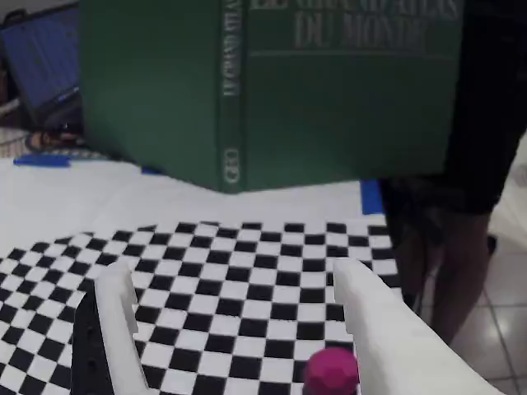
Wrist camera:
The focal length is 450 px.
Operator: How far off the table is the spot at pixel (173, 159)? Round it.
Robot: Its height is 1 in.
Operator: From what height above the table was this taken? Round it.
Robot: It's 9 in up.
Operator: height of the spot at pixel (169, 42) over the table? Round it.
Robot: It's 6 in up.
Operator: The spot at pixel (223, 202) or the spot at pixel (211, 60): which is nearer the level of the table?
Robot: The spot at pixel (223, 202) is lower.
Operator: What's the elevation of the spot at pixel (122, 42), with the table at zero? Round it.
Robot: It's 6 in up.
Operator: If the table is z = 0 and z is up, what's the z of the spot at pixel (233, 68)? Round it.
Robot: It's 5 in up.
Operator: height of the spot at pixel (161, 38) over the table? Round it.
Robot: It's 7 in up.
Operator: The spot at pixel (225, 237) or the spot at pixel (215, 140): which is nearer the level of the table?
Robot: The spot at pixel (225, 237) is lower.
